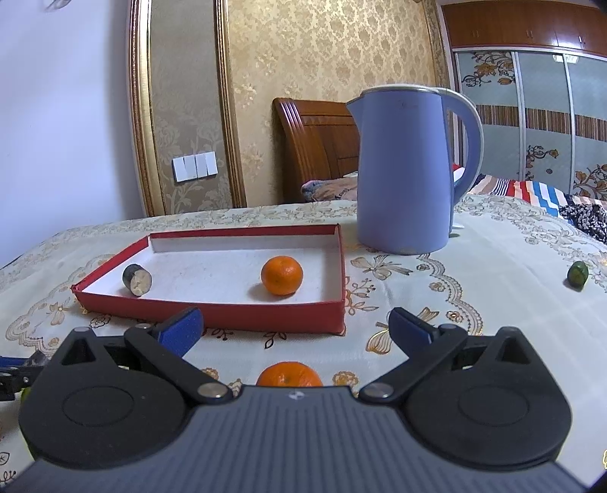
Ignoring how they appear in the image, which is bigger: the orange located at <281, 272> or the tall blue kettle?
The tall blue kettle
Getting the wooden headboard located at <321, 132> to the red box located at <207, 269> means moving it which way on screen, right or left?
Left
The tall blue kettle doesn't move. Which way, right or left, does the red box located at <207, 269> need to travel in the image to reach it?
Right
From the camera's view, to reach the orange located at <281, 272>, which way must the tall blue kettle travel horizontally?
Left
Relative to where the wooden headboard located at <321, 132> is, is the orange located at <281, 272> closer to the lens or farther from it?
Closer
which way does the red box located at <207, 269> move in the image to get to the wooden headboard located at <321, 132>, up or down?
Up
The wooden headboard located at <321, 132> is the goal: which vertical direction on screen gets the orange located at <281, 272> there?
Up
